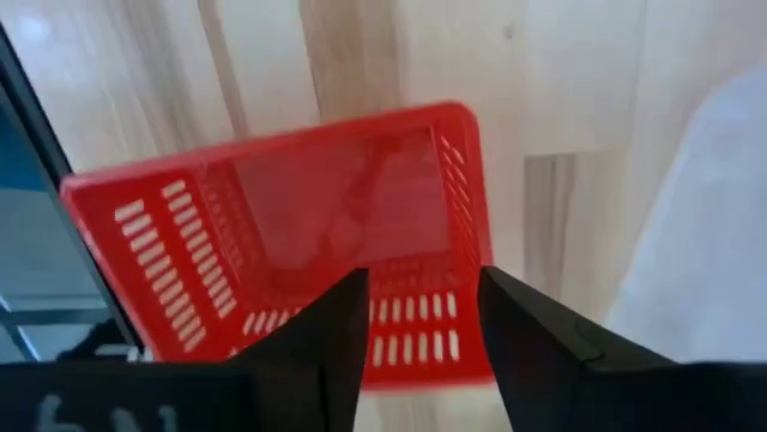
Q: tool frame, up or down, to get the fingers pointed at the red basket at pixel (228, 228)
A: down
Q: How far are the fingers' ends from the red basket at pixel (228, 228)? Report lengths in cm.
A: 13.6 centimeters
